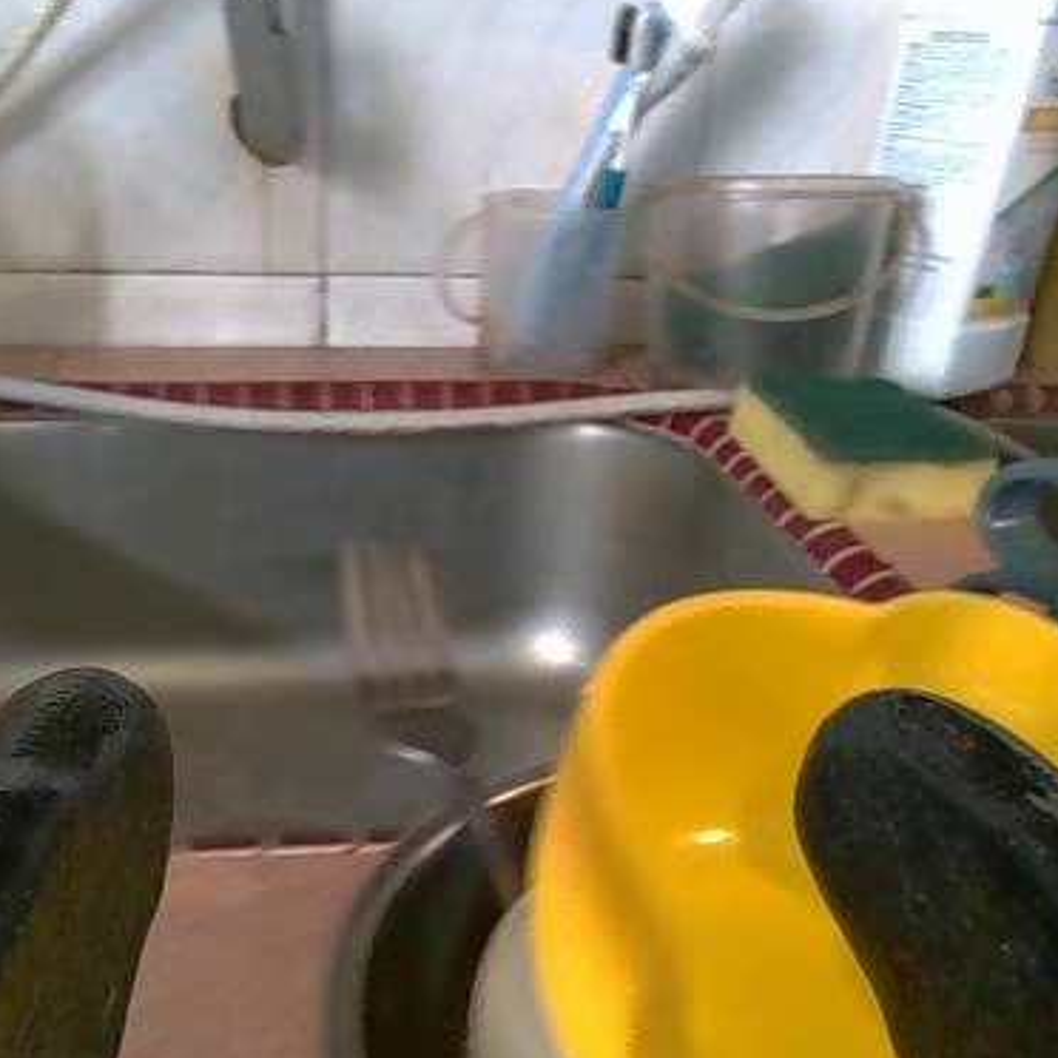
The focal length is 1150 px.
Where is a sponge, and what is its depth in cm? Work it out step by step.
Position in the image: (857, 450)
Opposite edges: (742, 443), (995, 457)
Apparent size = sqrt((995 - 742)^2 + (457 - 443)^2) = 253 px
True size ≈ 9.5 cm
Distance from the camera = focal length * true size / apparent size = 1150 * 9.5 / 253 = 43.2 cm
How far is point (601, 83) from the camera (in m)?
0.560
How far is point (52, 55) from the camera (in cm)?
52.8
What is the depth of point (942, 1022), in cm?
8.2
